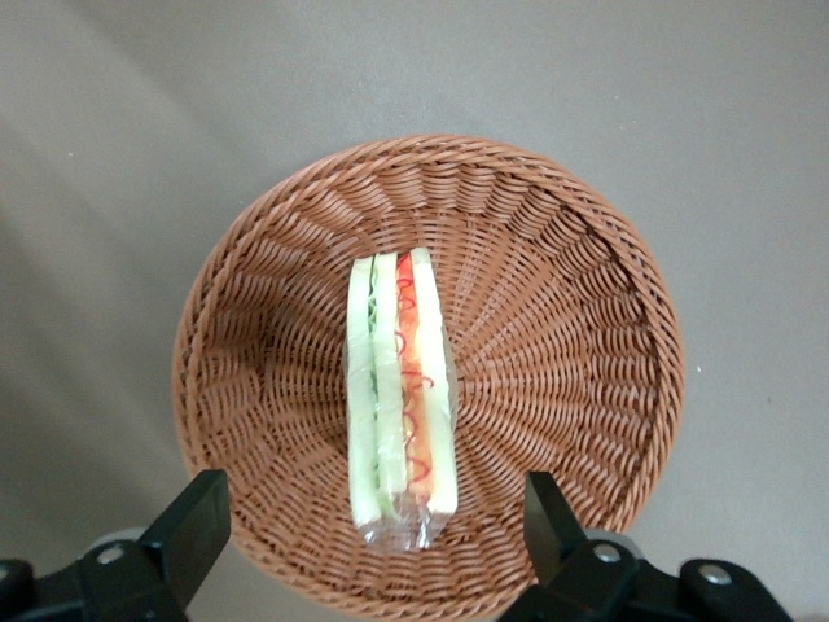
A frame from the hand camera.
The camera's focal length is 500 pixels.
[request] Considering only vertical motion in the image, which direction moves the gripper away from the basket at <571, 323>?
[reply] Down
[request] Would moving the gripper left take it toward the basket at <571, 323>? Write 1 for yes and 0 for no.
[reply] 0
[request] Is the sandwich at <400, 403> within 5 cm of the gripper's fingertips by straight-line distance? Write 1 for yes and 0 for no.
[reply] 0
